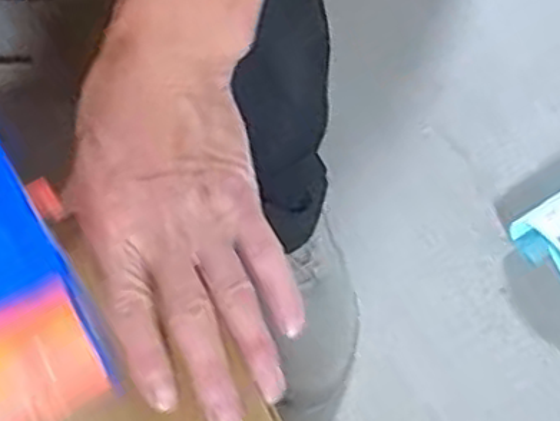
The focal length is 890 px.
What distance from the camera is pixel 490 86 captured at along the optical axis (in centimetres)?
94.7

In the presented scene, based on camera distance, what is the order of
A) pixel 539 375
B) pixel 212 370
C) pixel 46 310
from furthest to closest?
pixel 539 375 > pixel 212 370 > pixel 46 310

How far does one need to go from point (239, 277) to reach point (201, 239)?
0.95 inches

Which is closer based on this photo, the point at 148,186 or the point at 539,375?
the point at 148,186

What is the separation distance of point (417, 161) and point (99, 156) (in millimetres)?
550

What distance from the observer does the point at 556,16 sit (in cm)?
99.4

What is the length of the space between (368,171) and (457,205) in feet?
0.314

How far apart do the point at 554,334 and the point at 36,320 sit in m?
0.621

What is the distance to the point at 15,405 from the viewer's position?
0.299 metres

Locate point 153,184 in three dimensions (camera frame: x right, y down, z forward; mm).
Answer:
(-56, -12, 397)

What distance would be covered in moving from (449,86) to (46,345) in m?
0.717

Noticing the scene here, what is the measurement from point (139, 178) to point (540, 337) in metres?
0.535

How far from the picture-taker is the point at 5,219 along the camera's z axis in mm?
300

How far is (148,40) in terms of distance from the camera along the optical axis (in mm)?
390

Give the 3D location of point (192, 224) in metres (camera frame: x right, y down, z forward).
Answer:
(-0.039, 0.006, 0.400)

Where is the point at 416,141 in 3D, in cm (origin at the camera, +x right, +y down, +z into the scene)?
(14.0, -7.2, 91.2)

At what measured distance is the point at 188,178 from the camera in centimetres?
40.3

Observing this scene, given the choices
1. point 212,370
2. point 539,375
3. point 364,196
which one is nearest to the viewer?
point 212,370

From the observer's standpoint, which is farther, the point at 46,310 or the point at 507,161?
the point at 507,161

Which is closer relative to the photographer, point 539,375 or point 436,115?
point 539,375

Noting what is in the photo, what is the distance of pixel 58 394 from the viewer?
30.0 cm

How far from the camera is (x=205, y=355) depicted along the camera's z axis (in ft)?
1.240

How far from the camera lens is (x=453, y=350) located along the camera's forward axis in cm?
81.5
